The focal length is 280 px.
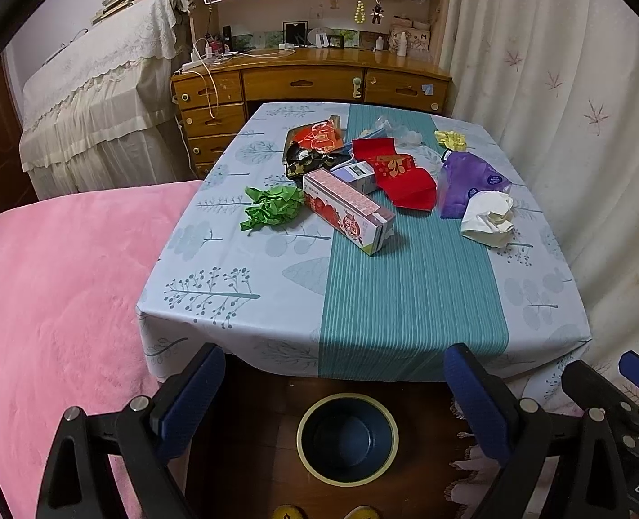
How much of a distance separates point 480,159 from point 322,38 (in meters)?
1.240

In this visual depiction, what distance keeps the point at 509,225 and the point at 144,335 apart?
534 millimetres

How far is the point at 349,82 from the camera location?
3.014 feet

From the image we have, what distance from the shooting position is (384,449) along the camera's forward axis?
1.893 ft

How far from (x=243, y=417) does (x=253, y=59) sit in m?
1.380

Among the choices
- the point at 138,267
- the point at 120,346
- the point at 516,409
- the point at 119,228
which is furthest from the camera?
the point at 119,228

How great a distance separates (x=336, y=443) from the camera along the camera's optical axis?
731mm

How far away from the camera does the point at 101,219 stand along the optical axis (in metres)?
0.601

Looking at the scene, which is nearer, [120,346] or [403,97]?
[120,346]

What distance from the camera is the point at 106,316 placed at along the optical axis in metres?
0.432

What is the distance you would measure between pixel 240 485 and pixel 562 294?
0.970 metres

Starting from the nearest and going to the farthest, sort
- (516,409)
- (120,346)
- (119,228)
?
(516,409) < (120,346) < (119,228)

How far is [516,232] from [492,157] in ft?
0.879

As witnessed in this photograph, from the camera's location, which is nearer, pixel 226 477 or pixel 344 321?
pixel 344 321

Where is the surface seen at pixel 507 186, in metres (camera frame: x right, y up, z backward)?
(0.302, 0.123, -0.363)

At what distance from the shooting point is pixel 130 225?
0.573 meters

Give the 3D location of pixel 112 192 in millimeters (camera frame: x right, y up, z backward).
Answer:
(-658, 220, -682)

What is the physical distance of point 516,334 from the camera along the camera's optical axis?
0.893ft

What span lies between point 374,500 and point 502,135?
113.7cm

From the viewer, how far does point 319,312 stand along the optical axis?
30.1cm

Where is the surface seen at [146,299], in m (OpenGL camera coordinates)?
(-0.227, -0.050, -0.310)

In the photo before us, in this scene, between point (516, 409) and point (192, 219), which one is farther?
point (192, 219)

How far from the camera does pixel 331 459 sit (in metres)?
0.698
